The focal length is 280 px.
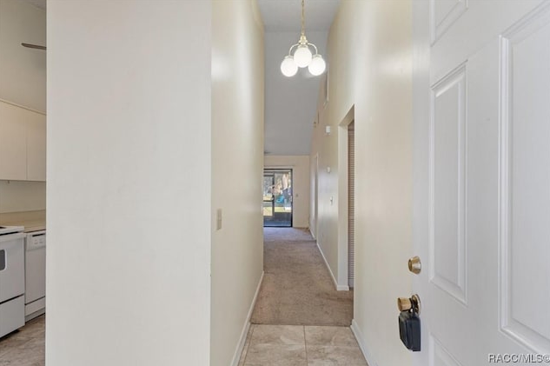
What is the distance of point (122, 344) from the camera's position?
1414 mm

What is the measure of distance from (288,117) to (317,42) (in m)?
2.63

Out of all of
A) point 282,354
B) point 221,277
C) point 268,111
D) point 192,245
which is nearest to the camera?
point 192,245

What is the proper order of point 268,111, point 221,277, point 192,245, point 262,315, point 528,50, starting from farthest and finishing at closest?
point 268,111 → point 262,315 → point 221,277 → point 192,245 → point 528,50

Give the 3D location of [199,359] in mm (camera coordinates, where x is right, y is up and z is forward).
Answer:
(-368, -857, 1381)

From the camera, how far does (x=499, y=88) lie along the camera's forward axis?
581mm

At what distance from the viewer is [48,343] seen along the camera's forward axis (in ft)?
4.75

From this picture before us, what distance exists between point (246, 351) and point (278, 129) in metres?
6.17

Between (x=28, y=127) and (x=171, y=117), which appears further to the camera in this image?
(x=28, y=127)

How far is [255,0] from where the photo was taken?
3267 millimetres

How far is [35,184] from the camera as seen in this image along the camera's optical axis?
3.46m

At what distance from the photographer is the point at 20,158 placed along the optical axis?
9.99 feet

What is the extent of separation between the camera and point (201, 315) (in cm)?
138

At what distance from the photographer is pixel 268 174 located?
31.9 ft

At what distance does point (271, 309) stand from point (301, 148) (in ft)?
20.8

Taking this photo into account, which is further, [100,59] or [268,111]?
[268,111]

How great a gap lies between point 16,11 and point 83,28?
8.99 ft

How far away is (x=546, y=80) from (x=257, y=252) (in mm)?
3221

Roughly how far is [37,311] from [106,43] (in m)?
2.93

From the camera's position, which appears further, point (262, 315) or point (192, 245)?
point (262, 315)

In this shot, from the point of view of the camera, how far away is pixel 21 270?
2645 millimetres

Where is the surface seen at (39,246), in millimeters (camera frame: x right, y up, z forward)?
(-2360, -636, 2846)

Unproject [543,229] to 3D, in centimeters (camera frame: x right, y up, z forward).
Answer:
(46, -8, 49)
